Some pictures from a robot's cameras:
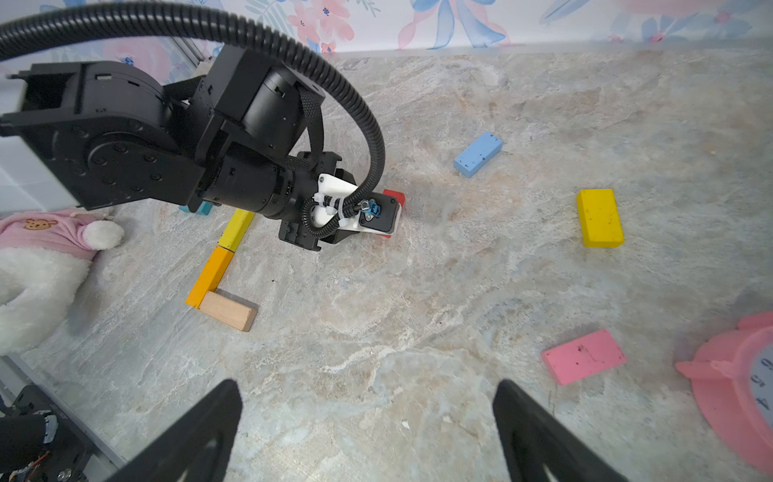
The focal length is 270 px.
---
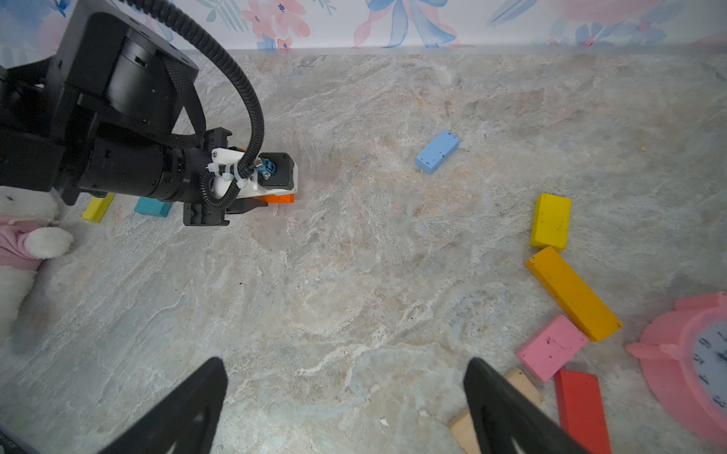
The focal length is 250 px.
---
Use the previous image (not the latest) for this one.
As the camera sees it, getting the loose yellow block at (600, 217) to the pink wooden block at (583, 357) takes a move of 5cm to the left, 13cm down and 4cm back.
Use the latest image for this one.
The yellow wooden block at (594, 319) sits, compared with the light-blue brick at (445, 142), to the right in the photo.
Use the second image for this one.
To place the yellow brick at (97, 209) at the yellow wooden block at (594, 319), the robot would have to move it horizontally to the right in the image.
